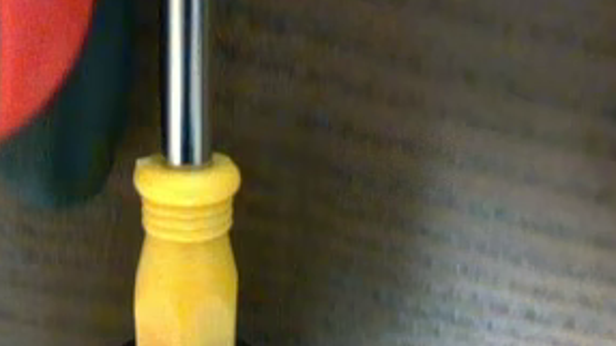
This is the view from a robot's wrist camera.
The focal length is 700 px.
Operator: Guess how far the spot at 260,252 is from the lens. Measure in metres.
Robot: 0.081
Operator: Quick one: depth of the spot at 9,274? Measure in metres.
Robot: 0.078
Operator: If you stretched a string from the spot at 271,218 straight to the spot at 516,151, how long would it be? Measure in metres.
Robot: 0.028
Operator: For this image, determine the depth of the spot at 323,209. Measure in metres.
Robot: 0.080
Operator: Depth to the spot at 516,151, please. Measure in metres.
Robot: 0.081
Operator: Length of the straight line joining the spot at 121,185 and the spot at 241,293? Measure in metres.
Robot: 0.019
Operator: Estimate depth: the spot at 241,293. Measure in metres.
Robot: 0.083
